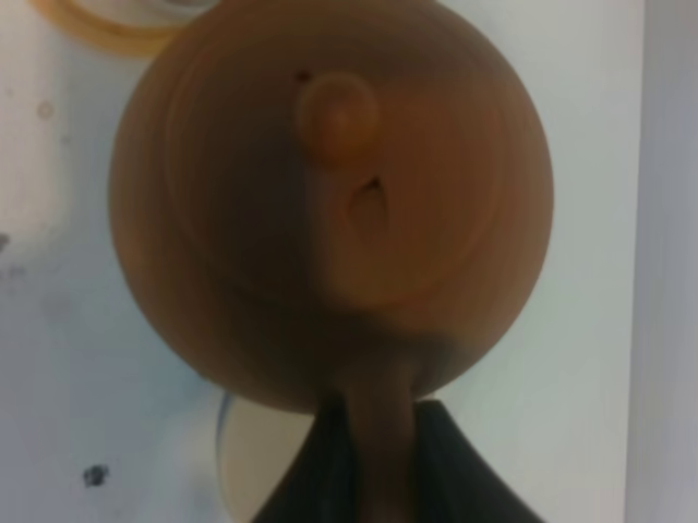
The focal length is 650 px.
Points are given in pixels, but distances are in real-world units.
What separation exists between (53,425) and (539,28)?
0.864 ft

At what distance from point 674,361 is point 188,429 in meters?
0.369

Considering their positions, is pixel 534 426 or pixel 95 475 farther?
pixel 534 426

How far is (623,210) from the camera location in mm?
387

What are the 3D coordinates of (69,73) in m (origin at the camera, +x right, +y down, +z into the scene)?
(-0.074, -0.051, 0.177)

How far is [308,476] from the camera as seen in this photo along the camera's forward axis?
0.090 metres

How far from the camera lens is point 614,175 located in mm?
374

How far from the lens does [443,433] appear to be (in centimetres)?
10.1

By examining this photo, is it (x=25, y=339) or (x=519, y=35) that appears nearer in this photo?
(x=25, y=339)

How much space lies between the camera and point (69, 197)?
184 mm

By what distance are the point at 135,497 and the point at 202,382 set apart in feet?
0.135

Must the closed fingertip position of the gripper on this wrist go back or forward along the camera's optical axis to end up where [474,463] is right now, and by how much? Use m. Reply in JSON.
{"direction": "back", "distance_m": 0.028}

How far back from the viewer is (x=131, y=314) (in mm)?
203

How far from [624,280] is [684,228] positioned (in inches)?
2.38

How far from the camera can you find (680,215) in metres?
0.422

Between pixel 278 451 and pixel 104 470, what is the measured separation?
0.062 metres

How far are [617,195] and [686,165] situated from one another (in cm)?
6.5

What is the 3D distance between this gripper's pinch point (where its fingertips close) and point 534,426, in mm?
278

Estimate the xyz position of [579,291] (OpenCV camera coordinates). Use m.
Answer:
(0.134, 0.015, 0.377)

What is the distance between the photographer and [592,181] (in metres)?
0.362

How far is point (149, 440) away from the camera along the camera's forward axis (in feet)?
0.707

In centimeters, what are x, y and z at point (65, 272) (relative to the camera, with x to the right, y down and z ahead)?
(-7.9, 0.2, 18.7)

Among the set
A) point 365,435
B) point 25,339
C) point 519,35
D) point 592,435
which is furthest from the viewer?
point 592,435

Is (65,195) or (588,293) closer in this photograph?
(65,195)

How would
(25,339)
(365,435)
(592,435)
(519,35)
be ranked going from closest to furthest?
(365,435), (25,339), (519,35), (592,435)

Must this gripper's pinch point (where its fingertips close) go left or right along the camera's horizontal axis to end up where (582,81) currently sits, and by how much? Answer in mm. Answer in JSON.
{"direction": "right", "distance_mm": 117}

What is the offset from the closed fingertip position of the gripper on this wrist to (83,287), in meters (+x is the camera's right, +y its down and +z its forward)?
(-0.080, -0.024, 0.072)
